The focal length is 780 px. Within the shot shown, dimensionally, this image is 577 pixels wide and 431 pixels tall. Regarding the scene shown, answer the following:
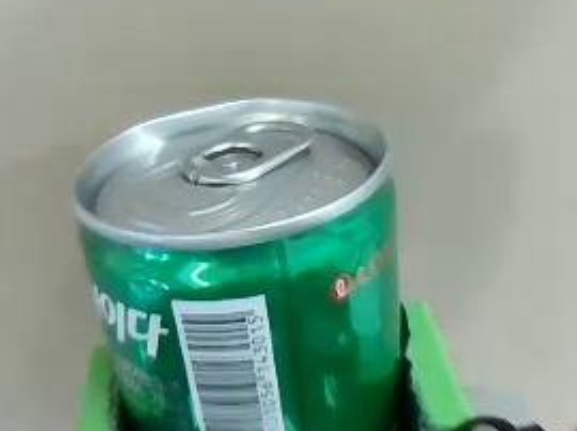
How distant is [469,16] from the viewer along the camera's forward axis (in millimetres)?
171

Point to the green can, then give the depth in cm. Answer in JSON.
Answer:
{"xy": [234, 276], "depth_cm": 10.7}

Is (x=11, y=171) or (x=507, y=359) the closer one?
(x=11, y=171)

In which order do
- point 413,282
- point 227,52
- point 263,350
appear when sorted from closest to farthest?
point 263,350
point 227,52
point 413,282

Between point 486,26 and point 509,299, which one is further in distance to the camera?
point 509,299

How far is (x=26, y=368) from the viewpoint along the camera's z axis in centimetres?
19.4

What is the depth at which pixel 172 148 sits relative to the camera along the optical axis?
0.129 meters

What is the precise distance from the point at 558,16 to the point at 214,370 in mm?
120

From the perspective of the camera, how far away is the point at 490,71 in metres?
0.178

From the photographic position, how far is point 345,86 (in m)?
0.173

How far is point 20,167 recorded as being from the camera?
168mm

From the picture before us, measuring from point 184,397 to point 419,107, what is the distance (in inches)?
3.72

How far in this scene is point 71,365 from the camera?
19.6 centimetres

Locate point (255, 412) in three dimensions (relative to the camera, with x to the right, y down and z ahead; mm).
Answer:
(-5, 30, 116)

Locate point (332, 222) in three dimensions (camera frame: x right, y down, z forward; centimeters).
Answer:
(0.6, 0.1, 10.9)

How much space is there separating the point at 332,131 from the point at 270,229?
0.090 feet

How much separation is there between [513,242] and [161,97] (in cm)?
10.1

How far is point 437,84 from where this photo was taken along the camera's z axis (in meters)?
0.177
